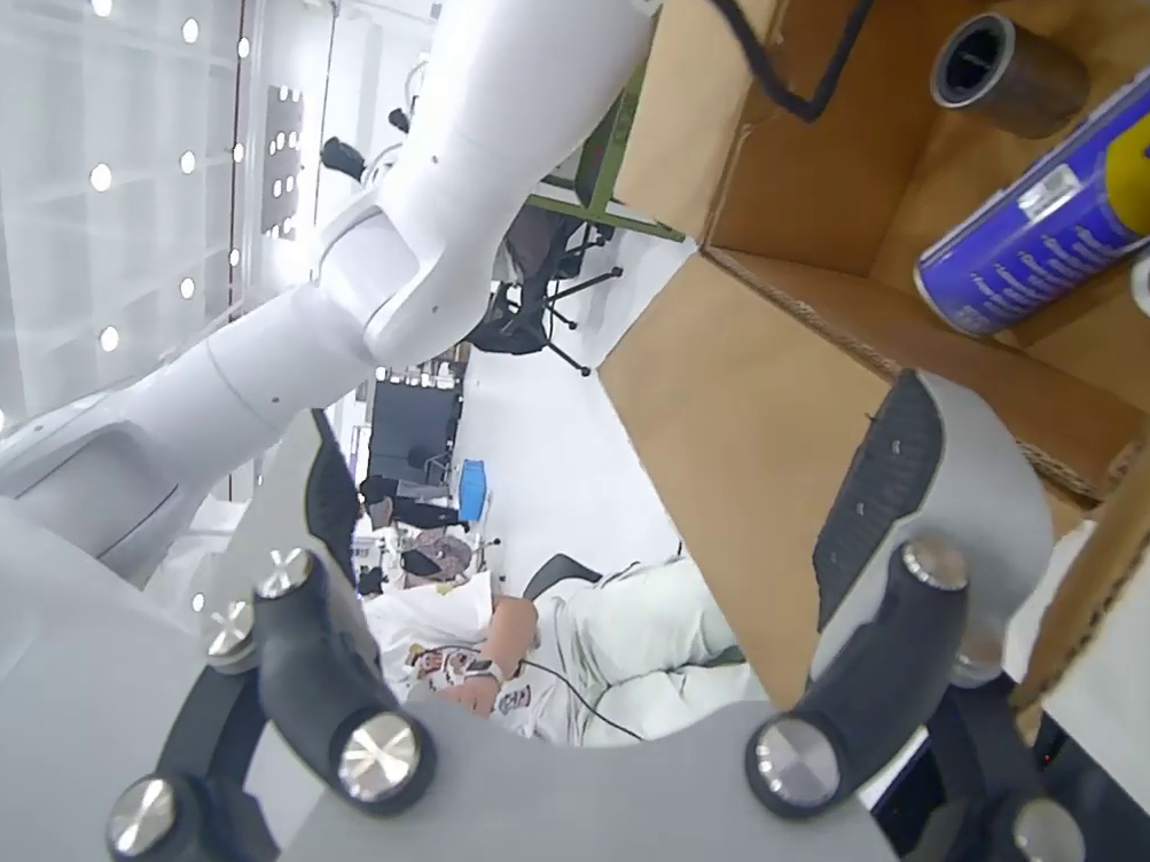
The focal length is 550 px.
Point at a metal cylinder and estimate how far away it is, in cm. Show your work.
Position in the image: (1027, 80)
Endpoints: (994, 124), (1030, 31)
Apparent span = sqrt((1030 - 994)^2 + (124 - 31)^2) = 100 px
True span ≈ 4.8 cm
Distance = focal length * true span / apparent span = 550 * 4.8 / 100 = 26.4 cm
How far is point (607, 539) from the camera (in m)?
2.352
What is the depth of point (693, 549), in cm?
27.5
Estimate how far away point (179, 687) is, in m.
0.238
